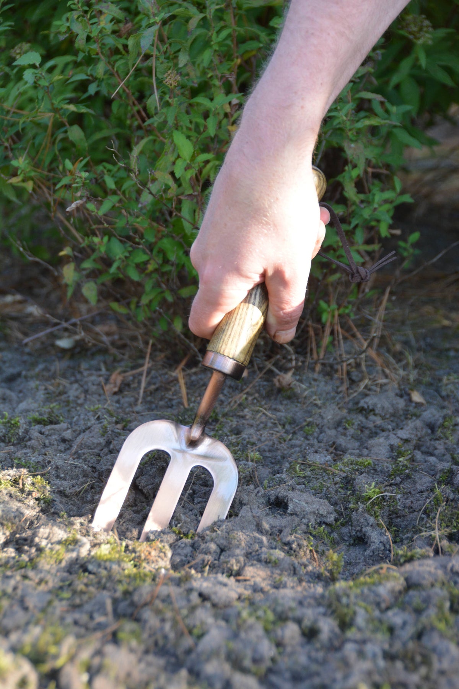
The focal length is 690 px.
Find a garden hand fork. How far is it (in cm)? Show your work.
Location: (194, 435)
Endpoints: (142, 540), (323, 176)
Size in pixels = √((323 - 142)² + (540 - 176)²) = 407 px
Actual size ≈ 25.0 cm
Distance from the camera = focal length · actual size / size in pixels = 690 · 25.0 / 407 = 42.4 cm
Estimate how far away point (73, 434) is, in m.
0.490
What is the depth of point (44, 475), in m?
0.439
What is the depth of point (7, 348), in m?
0.638
